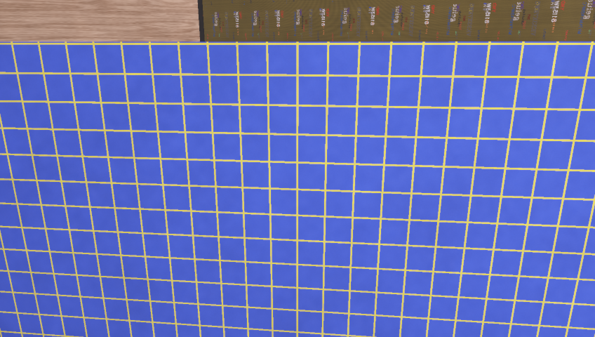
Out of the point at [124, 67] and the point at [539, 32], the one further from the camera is the point at [539, 32].
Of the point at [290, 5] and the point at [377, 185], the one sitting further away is the point at [290, 5].
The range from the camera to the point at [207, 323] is 370 mm.
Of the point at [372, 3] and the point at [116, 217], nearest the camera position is the point at [116, 217].
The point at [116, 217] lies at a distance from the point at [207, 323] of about 120 mm.
